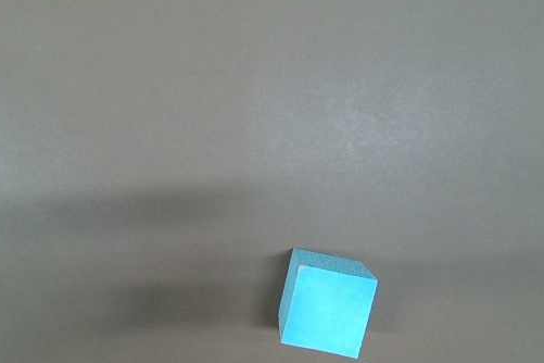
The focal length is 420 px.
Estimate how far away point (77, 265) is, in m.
0.365
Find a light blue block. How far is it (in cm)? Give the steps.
Position in the image: (328, 296)
Edges: (317, 349), (336, 256)
Apparent size = √((336 - 317)² + (349 - 256)²) = 95 px
Physical size ≈ 7.4 cm
Distance from the camera = focal length × physical size / apparent size = 420 × 7.4 / 95 = 32.7 cm
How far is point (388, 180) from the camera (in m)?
0.346
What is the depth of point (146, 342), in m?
0.372
